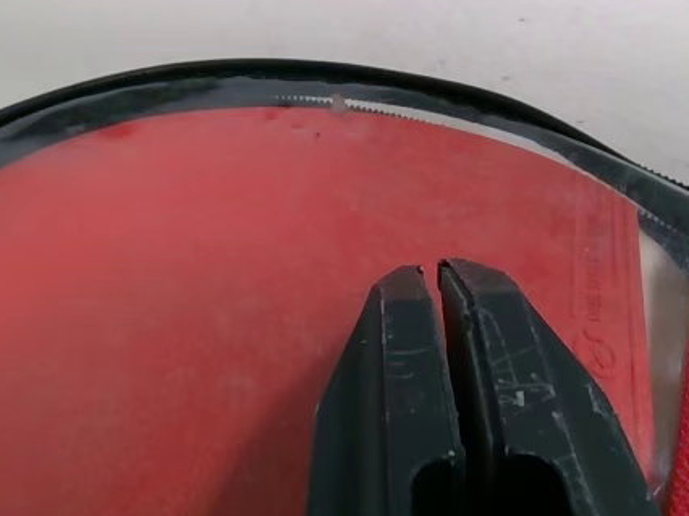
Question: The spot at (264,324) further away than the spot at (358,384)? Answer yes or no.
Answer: yes

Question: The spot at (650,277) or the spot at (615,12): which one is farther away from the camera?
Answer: spot at (615,12)

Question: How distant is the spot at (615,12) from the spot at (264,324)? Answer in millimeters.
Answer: 186

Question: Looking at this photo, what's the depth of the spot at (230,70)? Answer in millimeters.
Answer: 168

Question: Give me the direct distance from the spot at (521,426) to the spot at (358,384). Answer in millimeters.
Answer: 18

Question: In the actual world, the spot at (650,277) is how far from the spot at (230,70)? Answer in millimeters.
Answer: 114

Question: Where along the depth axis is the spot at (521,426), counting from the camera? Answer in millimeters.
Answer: 64

